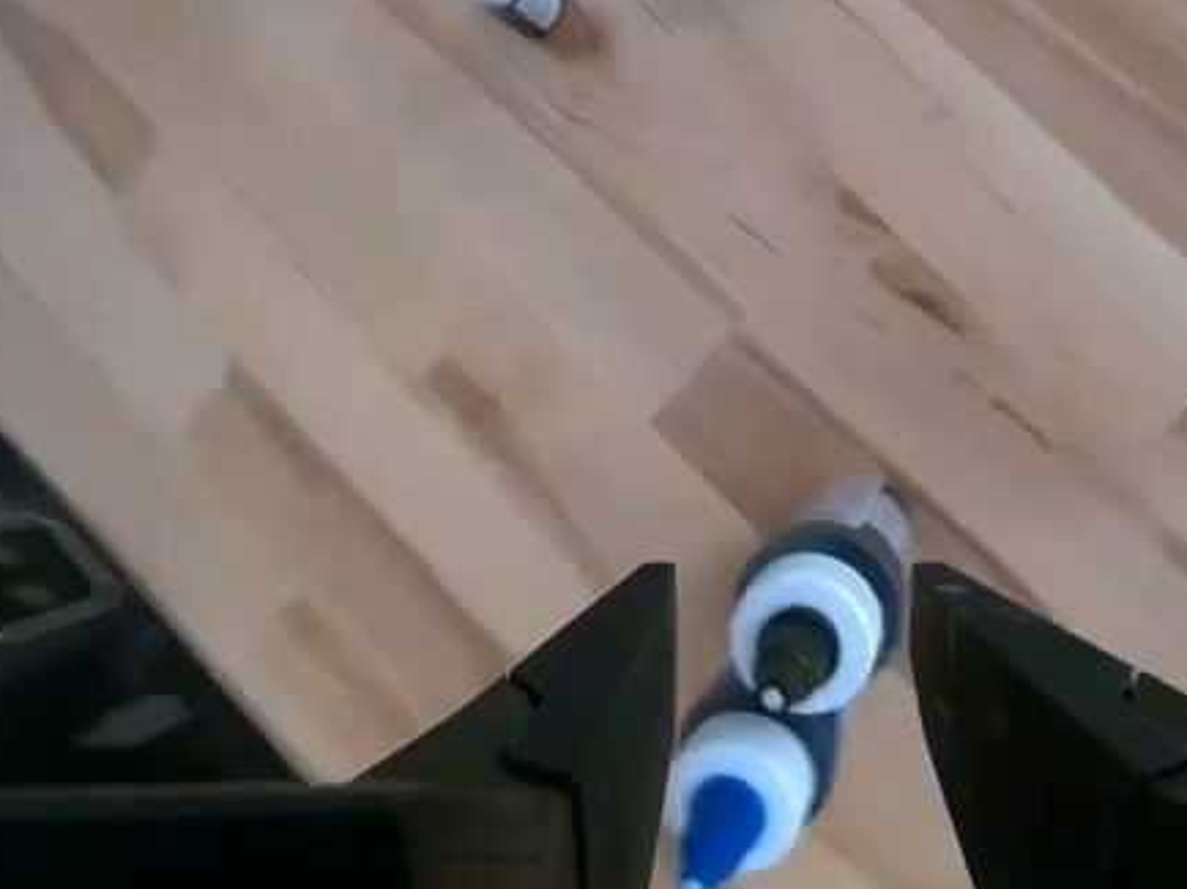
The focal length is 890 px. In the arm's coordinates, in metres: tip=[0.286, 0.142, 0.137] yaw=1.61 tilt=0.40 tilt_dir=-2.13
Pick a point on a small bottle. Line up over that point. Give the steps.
Small bottle: pixel (816, 622)
Going straight down, the gripper lands at: (919, 446)
Error right in the picture ≈ -0.007 m
Error up in the picture ≈ -0.020 m
Picture right, in the arm's axes = (cos(yaw), sin(yaw)) = (cos(1.61), sin(1.61)) = (-0.039, 0.999)
Picture up, in the arm's axes = (-sin(yaw), cos(yaw)) = (-0.999, -0.039)
Move = error right · picture right + error up · picture up = -0.007 · (-0.039, 0.999) + (-0.020) · (-0.999, -0.039) = (0.020, -0.006) m
Target = tip + move = (0.286, 0.142) + (0.020, -0.006) = (0.306, 0.136) m
Length of the move = √(0.020² + (-0.006)²) = 0.021 m
Lined up before the move (within 0.02 m)? 0.021 ≥ 0.02, so no
